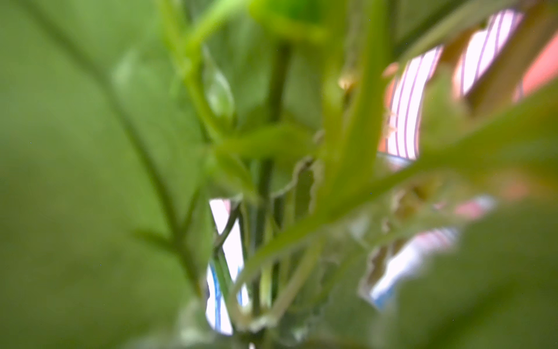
If I'm looking through this camera, how far away is the point at (317, 329)?
Answer: 8.0 cm.
Estimate depth: the point at (335, 302).
Answer: 7.4 cm.
I want to know how far the point at (236, 294) is from the camera.
Answer: 7.6 cm.
Is the point at (235, 275) out past 5 cm from the camera? Reply YES or NO.
Answer: YES.
What is the depth value of the point at (330, 294)?
Answer: 7.6 cm.
What distance separates the point at (231, 295) from the camera?
Answer: 7.7 cm.
Quick check: how far is the point at (235, 275) from the point at (317, 329)?
Answer: 4.0 cm.
